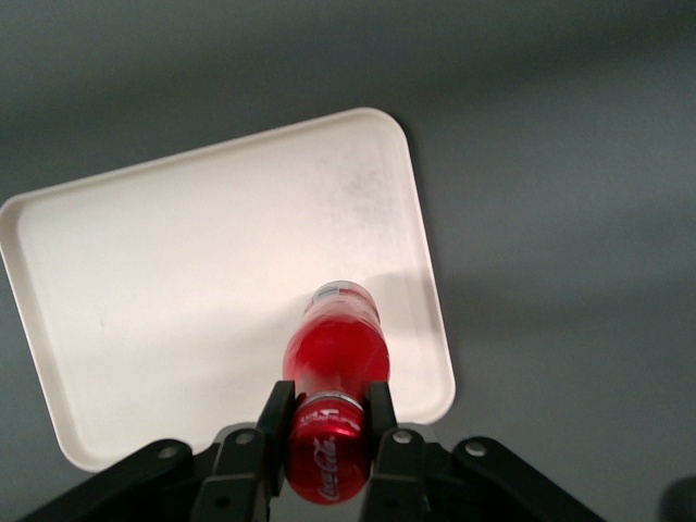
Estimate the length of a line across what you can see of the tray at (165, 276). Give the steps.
Actual size: about 37.4 cm
Opposite edges: (27, 338), (428, 258)
Size in pixels = sqrt((428 - 27)^2 + (338 - 258)^2) = 409 px
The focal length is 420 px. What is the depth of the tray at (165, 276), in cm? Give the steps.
Depth = focal length * actual size / size in pixels = 420 * 37.4 / 409 = 38.4 cm
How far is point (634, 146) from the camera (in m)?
0.318
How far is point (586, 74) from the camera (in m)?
0.315
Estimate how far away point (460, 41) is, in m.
0.320
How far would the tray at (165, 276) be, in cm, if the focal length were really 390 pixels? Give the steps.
Depth = focal length * actual size / size in pixels = 390 * 37.4 / 409 = 35.7 cm
